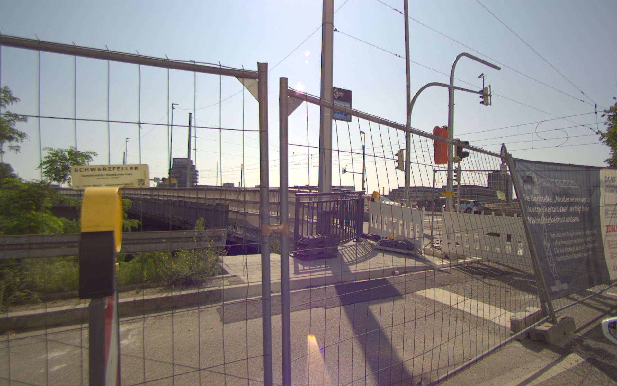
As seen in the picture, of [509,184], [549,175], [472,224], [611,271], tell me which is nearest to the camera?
[509,184]

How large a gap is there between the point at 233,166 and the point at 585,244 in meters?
5.57

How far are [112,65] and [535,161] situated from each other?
191 inches

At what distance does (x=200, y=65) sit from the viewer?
4.00 feet

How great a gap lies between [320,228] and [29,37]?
27.1 ft

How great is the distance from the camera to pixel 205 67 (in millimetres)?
1305

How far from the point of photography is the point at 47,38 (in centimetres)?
106

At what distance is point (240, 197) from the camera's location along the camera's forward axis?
47.6 ft

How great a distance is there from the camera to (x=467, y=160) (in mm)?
2968

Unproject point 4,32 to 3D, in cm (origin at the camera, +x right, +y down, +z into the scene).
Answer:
(-99, -50, 102)

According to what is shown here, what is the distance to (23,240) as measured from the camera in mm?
4353

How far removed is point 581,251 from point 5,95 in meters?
11.7

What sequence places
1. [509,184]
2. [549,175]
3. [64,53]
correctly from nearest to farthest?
[64,53], [509,184], [549,175]

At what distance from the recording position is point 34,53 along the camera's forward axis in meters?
1.15

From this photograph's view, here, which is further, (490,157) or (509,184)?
(509,184)

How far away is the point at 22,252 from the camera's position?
4299 millimetres

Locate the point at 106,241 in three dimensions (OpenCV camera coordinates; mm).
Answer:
(-3165, 682, 4906)

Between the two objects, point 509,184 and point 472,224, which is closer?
point 509,184

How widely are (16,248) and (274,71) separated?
5019mm

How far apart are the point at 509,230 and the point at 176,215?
64.0 feet

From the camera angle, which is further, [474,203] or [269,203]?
[474,203]

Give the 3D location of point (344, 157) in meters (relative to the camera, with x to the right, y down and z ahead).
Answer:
(0.19, -0.20, 1.75)

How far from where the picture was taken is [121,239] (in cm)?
500
